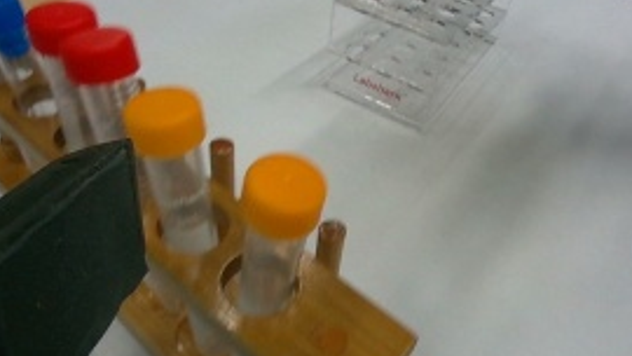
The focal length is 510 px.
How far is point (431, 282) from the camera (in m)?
0.26
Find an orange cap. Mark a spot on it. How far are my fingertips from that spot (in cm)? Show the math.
Where the fingertips would meet: pixel (384, 175), depth ≈ 11.4 cm
Orange cap: pixel (284, 188), depth ≈ 12.4 cm
Ahead = object depth - fingertip depth = 12.4 - 11.4 = 1.0 cm
Right of the fingertips ≈ -2.4 cm
Down from the fingertips ≈ 0.4 cm
Total distance = √(ahead² + right² + down²) = √(1.0² + (-2.4)² + 0.4²) = 2.6 cm
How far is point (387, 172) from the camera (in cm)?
31.2
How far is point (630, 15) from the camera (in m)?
0.52
